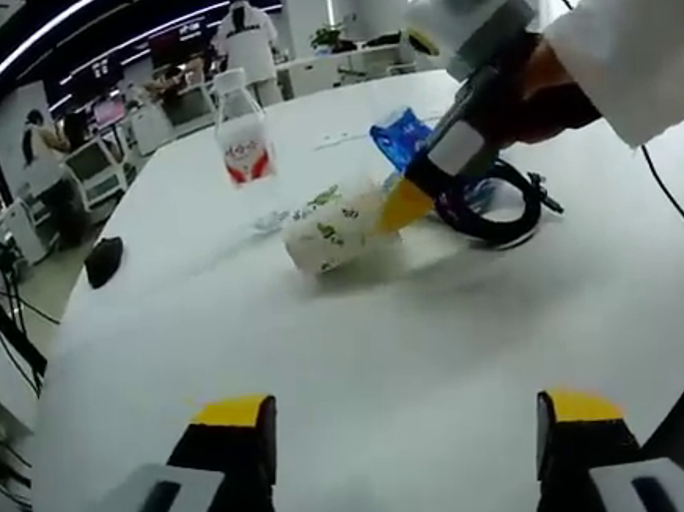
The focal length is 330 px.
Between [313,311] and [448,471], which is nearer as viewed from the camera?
[448,471]

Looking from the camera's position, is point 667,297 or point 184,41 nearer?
point 667,297

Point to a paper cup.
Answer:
[330, 230]

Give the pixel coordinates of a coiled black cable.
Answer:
[510,209]

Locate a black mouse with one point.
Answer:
(102,258)

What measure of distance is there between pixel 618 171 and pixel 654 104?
29.2 centimetres

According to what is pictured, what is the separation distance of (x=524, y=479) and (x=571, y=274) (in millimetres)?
170

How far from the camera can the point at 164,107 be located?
2.15 metres

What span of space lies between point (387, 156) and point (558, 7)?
9.671 feet

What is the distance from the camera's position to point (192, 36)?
7.984 ft

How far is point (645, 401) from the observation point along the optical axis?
4.82 inches

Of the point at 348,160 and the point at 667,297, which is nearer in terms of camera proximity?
the point at 667,297

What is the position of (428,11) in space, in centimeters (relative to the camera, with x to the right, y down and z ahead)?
(4.4, -14.7, 15.4)

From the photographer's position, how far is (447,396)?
176 millimetres

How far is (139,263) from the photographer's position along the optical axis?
386 millimetres

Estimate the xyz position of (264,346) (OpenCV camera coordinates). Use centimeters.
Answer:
(-5.9, 6.7, 23.9)

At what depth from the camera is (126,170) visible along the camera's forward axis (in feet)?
7.26

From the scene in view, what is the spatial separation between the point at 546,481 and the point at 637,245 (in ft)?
0.91

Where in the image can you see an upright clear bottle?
(242, 137)

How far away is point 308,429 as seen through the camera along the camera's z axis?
7.08 inches

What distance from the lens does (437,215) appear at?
12.58 inches
